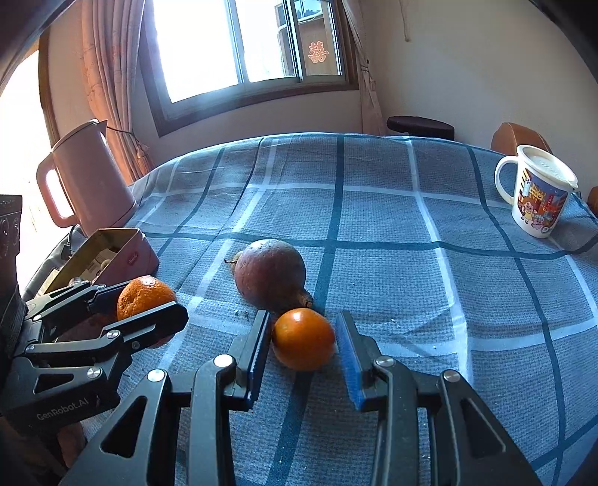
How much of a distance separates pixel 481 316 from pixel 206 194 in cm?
37.4

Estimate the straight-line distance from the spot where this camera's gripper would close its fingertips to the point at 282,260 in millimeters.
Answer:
40

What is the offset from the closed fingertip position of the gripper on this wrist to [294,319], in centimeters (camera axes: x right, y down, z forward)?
(-0.5, -0.6, -1.8)

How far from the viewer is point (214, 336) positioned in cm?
15.4

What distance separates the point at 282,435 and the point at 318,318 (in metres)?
0.073

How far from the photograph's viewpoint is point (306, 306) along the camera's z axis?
136 mm

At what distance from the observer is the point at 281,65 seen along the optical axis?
4.077 ft

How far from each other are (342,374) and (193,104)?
4.444ft

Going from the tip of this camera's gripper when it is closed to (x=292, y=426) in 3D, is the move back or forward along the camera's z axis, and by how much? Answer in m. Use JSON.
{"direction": "back", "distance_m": 0.025}

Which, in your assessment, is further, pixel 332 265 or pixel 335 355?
pixel 332 265

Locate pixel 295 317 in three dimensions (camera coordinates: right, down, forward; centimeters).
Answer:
(-0.3, 3.0, 11.3)

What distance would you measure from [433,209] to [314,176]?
0.527 ft

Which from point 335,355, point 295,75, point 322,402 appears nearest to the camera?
point 322,402

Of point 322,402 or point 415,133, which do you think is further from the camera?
point 415,133

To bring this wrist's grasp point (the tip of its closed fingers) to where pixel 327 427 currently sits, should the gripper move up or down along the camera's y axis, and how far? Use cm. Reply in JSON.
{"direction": "down", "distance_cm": 5.8}

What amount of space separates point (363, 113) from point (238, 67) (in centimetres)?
133.6

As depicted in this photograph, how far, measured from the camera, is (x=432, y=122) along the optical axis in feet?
4.915

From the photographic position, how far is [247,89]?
3.671 ft

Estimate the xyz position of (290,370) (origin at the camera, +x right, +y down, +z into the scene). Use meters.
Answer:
(-0.007, 0.071, 0.132)

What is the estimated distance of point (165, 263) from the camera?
0.232m

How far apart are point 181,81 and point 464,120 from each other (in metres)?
2.255

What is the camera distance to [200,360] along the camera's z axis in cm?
14.1

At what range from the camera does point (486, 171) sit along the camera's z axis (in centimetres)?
23.7

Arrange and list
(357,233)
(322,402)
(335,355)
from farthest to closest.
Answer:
(357,233), (335,355), (322,402)

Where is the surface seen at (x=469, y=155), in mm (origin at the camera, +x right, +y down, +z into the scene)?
(250, -152, 248)

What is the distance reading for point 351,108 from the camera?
1.773 metres
